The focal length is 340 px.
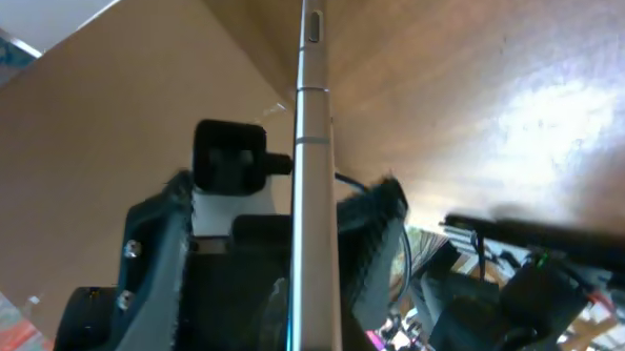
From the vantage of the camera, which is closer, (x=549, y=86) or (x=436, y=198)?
(x=549, y=86)

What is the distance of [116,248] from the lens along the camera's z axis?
758mm

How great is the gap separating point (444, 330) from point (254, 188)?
260 millimetres

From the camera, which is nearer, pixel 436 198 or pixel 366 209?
pixel 366 209

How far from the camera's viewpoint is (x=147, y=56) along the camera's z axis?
2.568 ft

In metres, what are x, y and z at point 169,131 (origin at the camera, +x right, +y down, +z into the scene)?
(-0.333, -0.102, 0.794)

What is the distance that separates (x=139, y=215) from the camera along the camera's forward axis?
143 mm

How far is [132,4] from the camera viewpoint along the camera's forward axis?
77.9cm

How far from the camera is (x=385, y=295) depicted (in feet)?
0.50

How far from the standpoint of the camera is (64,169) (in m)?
0.73

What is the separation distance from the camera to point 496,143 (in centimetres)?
33.4

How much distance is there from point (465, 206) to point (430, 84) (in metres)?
0.20

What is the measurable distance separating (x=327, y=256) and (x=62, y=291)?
89.7cm

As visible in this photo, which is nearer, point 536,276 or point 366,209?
point 366,209

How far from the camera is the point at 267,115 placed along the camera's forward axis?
845mm

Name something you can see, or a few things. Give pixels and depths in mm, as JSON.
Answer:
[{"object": "phone", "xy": [309, 140], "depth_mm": 84}]

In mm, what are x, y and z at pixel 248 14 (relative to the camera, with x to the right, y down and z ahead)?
(-118, -299, 624)

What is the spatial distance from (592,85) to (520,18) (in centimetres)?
6.4
